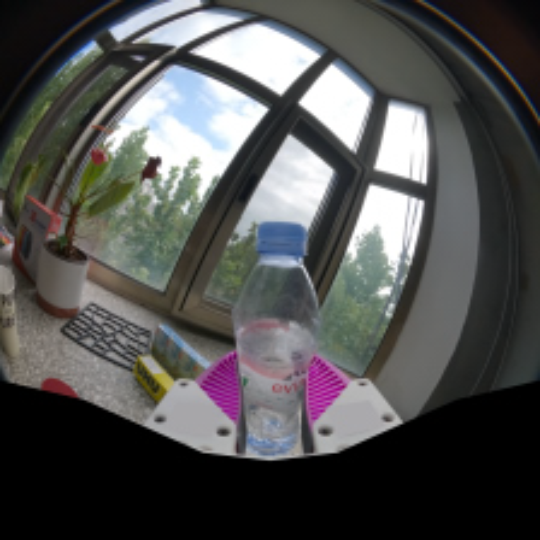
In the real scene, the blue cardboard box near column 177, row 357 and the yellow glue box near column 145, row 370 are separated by 10.9 cm, point to point.
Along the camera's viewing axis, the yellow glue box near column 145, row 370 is 32.5 cm out.
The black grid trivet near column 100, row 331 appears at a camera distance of 38.8 cm.
